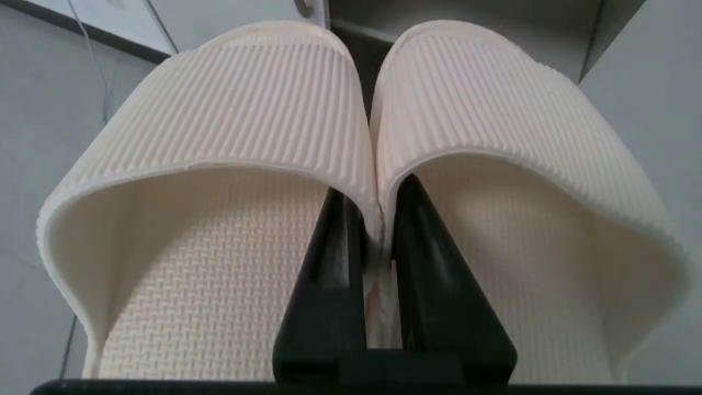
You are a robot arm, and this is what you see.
Between point 32,109 and point 146,54, what's closest to the camera?
[a] point 32,109
[b] point 146,54
[b]
Estimate the true distance between point 32,109 and point 146,54.
[a] 1.581 m
[b] 0.590 m
[c] 0.966 m
[d] 0.361 m
[b]
